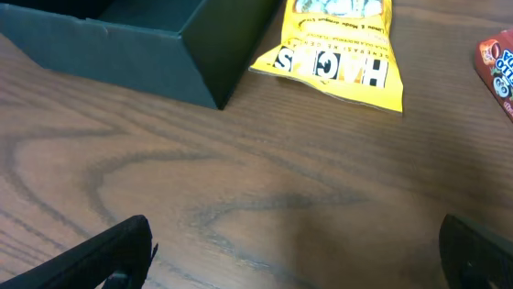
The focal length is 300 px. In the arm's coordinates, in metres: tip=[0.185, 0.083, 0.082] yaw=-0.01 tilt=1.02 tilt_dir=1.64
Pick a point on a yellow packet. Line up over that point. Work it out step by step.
Yellow packet: pixel (332, 54)
Going straight down, the gripper lands at: (308, 277)
Error right in the picture: about 0.023 m
Error up in the picture: about 0.150 m
Picture right, in the arm's axes = (cos(yaw), sin(yaw)) = (cos(-0.01), sin(-0.01)) = (1.000, -0.010)
Picture up, in the arm's axes = (-sin(yaw), cos(yaw)) = (0.010, 1.000)
Move = error right * picture right + error up * picture up = 0.023 * (1.000, -0.010) + 0.150 * (0.010, 1.000) = (0.025, 0.150) m
New position = tip + move = (0.185, 0.083) + (0.025, 0.150) = (0.210, 0.233) m
Length of the move = sqrt(0.025^2 + 0.150^2) = 0.152 m
Lined up before moving (within 0.02 m)? 0.152 >= 0.02, so no
